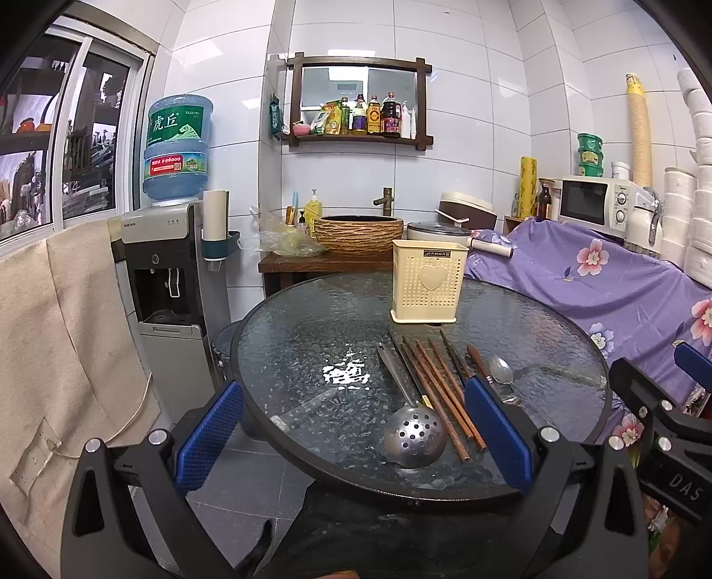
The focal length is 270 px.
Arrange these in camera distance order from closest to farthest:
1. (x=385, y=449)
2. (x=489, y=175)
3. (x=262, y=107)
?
1. (x=385, y=449)
2. (x=262, y=107)
3. (x=489, y=175)

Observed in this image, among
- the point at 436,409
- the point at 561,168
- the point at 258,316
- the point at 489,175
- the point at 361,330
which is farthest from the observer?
the point at 489,175

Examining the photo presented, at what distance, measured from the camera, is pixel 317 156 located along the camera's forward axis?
1286mm

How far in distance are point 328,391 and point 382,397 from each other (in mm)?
72

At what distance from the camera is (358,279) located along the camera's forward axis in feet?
2.718

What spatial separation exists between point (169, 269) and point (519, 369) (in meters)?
1.016

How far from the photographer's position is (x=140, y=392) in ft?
2.662

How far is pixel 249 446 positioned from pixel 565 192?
190.8 cm

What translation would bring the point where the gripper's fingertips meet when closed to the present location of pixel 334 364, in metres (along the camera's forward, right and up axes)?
(0.284, -0.031, -0.063)

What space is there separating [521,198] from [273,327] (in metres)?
1.459

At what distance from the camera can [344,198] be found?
137.9 centimetres

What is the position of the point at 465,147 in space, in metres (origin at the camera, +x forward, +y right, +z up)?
(1.288, 0.627, 0.871)

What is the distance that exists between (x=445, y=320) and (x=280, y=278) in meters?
0.754

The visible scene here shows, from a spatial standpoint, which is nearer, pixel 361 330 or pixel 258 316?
pixel 361 330

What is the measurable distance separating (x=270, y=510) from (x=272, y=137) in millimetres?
1518

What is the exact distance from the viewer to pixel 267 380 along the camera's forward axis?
1.203 feet

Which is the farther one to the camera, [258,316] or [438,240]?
[438,240]

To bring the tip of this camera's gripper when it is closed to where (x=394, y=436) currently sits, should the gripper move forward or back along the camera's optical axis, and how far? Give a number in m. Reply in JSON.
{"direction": "forward", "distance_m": 0.113}

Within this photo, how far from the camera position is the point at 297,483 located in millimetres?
849

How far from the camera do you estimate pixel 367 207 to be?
4.596 ft

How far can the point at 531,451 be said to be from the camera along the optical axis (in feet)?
0.197

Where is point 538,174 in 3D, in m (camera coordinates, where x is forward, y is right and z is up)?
(1.259, 1.118, 0.767)

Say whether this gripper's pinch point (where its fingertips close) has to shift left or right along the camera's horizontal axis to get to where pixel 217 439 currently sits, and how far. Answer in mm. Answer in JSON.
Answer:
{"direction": "left", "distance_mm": 52}

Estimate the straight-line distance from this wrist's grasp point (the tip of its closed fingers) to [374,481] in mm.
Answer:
164

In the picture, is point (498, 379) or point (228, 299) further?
point (228, 299)

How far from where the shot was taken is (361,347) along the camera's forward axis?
463mm

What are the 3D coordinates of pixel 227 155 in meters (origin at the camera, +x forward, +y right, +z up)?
(0.893, -0.512, 0.579)
